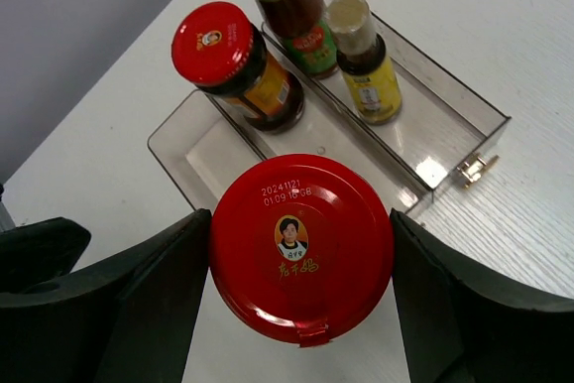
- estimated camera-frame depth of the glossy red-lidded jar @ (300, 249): 13 cm
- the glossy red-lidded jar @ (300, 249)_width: 6 cm
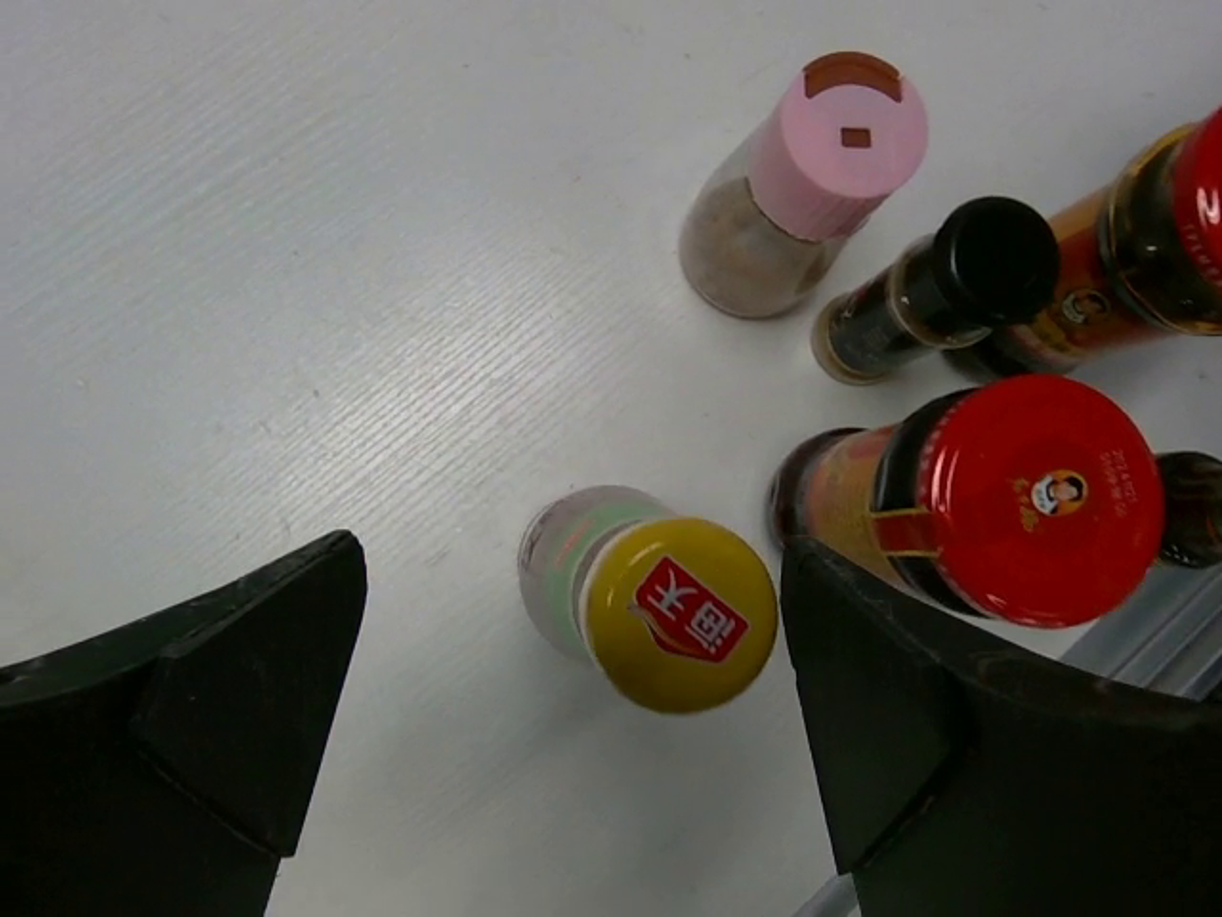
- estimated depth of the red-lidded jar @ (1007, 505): 19 cm
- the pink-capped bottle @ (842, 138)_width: 5 cm
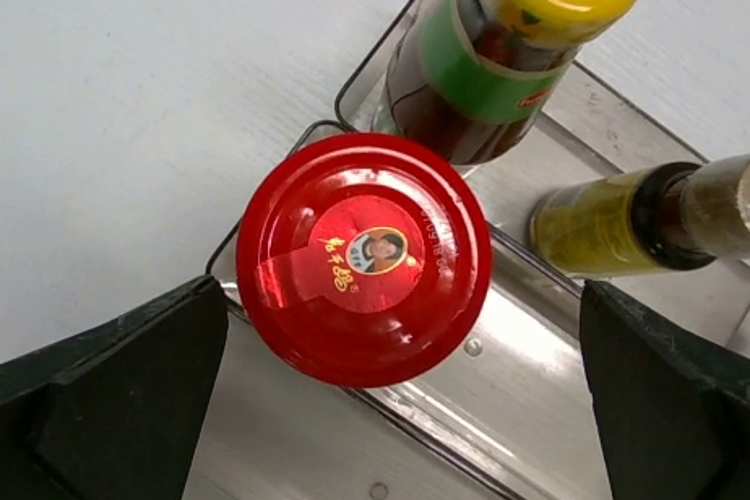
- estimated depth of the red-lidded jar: 16 cm
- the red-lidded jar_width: 6 cm
